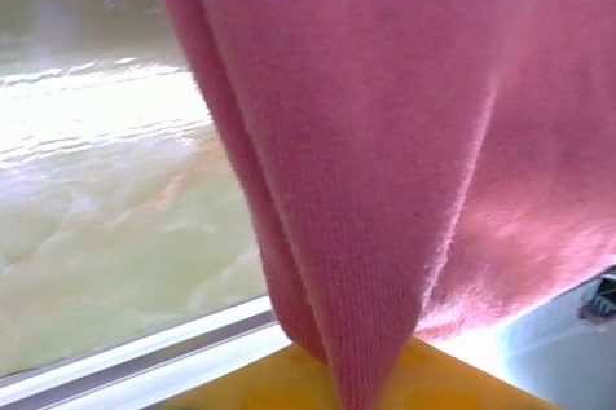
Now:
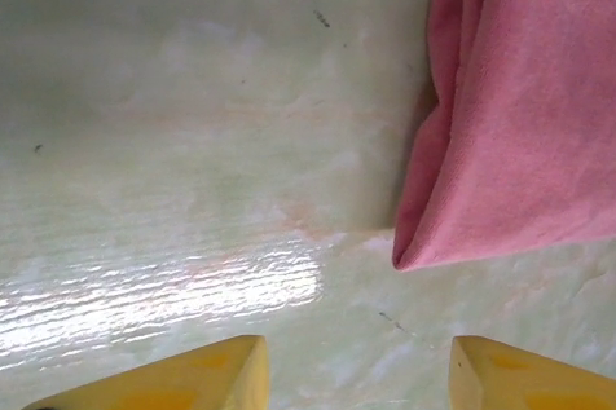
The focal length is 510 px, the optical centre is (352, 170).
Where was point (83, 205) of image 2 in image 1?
out of view
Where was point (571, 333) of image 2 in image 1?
out of view
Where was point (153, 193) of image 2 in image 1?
out of view
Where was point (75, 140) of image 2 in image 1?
out of view
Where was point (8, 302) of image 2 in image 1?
out of view
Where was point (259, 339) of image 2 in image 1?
moved
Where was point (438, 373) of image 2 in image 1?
out of view
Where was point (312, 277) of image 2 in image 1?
out of view
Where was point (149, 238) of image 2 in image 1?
out of view
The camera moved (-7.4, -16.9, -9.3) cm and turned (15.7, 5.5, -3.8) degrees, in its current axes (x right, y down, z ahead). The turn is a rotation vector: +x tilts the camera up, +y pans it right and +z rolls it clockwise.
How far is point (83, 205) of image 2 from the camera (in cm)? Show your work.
In image 1: out of view, so can't triangulate
Estimated depth ≈ 12.4 cm
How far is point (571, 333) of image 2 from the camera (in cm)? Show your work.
In image 1: out of view, so can't triangulate
Estimated depth ≈ 27.6 cm
